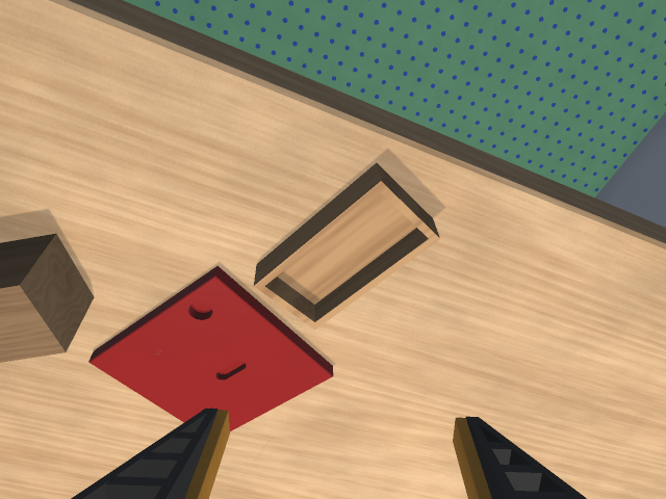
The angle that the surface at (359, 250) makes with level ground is 0°.
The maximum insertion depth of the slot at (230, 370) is 4 mm.
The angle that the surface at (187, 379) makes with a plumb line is 90°.
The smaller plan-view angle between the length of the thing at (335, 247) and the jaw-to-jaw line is 44°.
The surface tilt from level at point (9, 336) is 0°.
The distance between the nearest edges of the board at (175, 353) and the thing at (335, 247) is 15 mm.
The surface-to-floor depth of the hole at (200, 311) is 5 mm.
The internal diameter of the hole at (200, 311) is 12 mm.
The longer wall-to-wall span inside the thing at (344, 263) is 71 mm.
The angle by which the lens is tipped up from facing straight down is 36°.
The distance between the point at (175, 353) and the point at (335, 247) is 107 mm.
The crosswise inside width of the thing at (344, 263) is 33 mm.
